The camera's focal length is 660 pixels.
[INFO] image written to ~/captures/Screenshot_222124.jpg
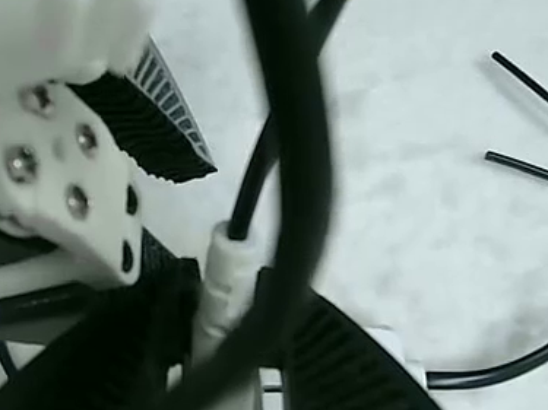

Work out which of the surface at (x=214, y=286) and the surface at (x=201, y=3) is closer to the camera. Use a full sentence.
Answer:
For the surface at (x=214, y=286) versus the surface at (x=201, y=3), closer to the camera is the surface at (x=214, y=286).
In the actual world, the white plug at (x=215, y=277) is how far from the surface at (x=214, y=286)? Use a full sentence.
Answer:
As the crow flies, the white plug at (x=215, y=277) to the surface at (x=214, y=286) is 2 mm.
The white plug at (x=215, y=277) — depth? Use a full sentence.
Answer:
The camera is separated from the white plug at (x=215, y=277) by 119 mm.
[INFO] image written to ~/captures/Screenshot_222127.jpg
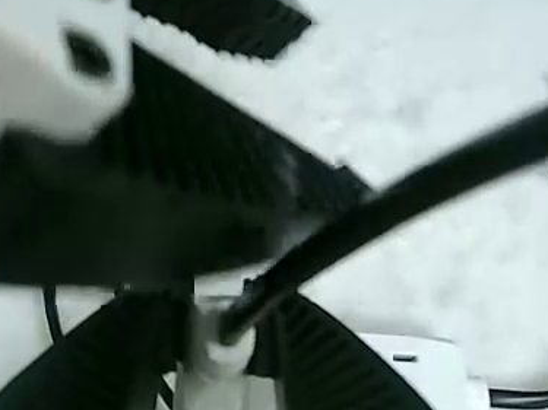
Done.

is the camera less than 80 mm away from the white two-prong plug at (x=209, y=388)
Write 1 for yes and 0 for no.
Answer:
0
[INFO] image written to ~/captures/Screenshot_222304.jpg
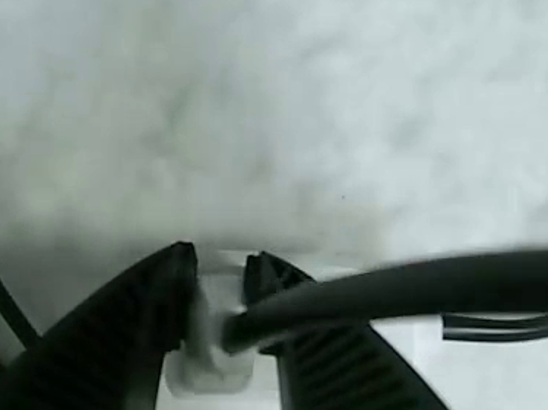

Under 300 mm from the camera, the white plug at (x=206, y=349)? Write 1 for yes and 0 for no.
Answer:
1
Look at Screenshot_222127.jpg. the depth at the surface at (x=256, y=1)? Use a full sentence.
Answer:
Seen from the camera, the surface at (x=256, y=1) lies at a depth of 105 mm.
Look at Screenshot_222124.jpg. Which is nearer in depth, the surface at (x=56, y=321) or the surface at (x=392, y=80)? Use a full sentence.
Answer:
Between the surface at (x=392, y=80) and the surface at (x=56, y=321), the nearer to the camera turns out to be the surface at (x=56, y=321).
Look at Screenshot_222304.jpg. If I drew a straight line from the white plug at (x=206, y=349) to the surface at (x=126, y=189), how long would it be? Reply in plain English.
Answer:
Straight-line distance, the white plug at (x=206, y=349) to the surface at (x=126, y=189): 43 mm.
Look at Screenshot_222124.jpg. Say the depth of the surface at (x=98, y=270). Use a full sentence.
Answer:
The distance from the camera to the surface at (x=98, y=270) is 109 mm.
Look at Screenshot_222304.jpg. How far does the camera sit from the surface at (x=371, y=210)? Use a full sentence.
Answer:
In camera coordinates, the surface at (x=371, y=210) has a depth of 151 mm.
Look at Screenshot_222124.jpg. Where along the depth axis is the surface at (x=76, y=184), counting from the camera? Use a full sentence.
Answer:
The camera depth at the surface at (x=76, y=184) is 99 mm.
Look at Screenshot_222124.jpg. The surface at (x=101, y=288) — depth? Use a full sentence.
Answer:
The camera sees the surface at (x=101, y=288) at a depth of 116 mm.
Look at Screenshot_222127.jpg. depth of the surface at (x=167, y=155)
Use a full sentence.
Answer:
The distance between the lens and the surface at (x=167, y=155) is 66 mm.
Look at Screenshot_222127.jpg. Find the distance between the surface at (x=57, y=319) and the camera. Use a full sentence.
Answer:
The surface at (x=57, y=319) is at a depth of 211 mm.
